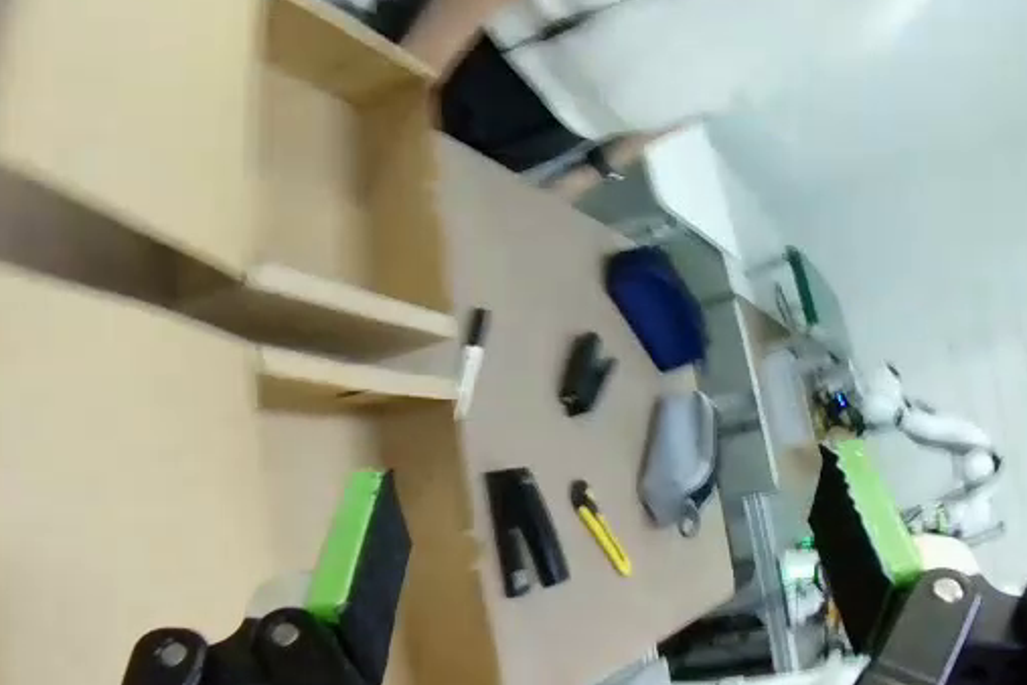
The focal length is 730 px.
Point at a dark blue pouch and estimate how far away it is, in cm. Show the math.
Location: (653, 309)
Endpoints: (629, 328), (688, 288)
Apparent span = √((688 - 629)² + (328 - 288)²) = 71 px
Real span ≈ 10.9 cm
Depth = focal length × real span / apparent span = 730 × 10.9 / 71 = 112.1 cm
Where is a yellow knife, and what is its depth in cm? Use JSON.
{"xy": [602, 531], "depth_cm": 81.7}
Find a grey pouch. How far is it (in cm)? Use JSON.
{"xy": [677, 457], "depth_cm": 96.4}
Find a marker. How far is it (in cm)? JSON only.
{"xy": [472, 345], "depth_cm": 70.4}
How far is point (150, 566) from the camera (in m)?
0.26
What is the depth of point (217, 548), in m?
0.30
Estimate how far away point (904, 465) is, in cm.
275.7
